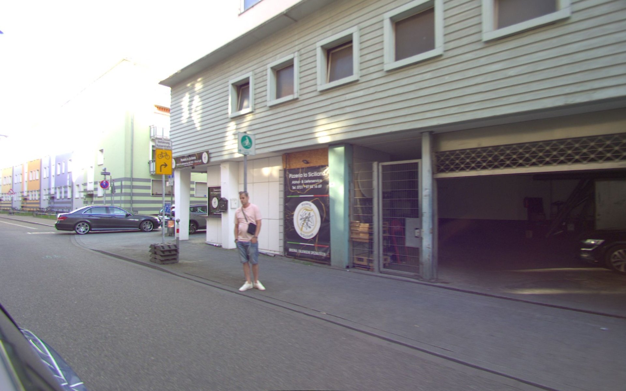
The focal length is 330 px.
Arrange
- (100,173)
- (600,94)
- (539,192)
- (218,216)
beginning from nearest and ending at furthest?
(600,94) → (218,216) → (539,192) → (100,173)

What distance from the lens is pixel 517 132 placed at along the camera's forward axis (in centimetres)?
589

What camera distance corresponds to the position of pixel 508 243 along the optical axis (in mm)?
12121

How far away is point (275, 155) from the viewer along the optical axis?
10.1m

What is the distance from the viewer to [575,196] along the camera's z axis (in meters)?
14.5

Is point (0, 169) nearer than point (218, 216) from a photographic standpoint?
No

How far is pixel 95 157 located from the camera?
2928cm

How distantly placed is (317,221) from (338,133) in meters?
2.32

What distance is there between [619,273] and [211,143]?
11614mm

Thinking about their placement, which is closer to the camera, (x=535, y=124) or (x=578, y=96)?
(x=578, y=96)

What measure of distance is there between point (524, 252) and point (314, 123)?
304 inches

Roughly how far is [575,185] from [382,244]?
11.7 m

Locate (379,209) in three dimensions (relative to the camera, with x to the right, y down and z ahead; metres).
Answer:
(1.62, 0.34, 7.44)

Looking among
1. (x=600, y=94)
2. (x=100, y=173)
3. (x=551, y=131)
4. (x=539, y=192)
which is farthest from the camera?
(x=100, y=173)

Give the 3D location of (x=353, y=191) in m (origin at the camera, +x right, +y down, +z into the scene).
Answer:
(1.13, -0.07, 8.08)

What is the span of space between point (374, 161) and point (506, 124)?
2652mm

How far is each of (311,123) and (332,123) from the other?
673 millimetres

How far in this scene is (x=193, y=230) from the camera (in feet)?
54.4

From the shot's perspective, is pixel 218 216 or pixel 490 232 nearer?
pixel 218 216

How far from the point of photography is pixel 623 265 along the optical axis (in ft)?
23.7

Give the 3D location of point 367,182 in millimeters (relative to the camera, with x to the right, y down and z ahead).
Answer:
(1522, -304, 8325)

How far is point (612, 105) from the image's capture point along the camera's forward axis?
5.05 metres

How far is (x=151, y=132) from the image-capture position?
85.7 feet
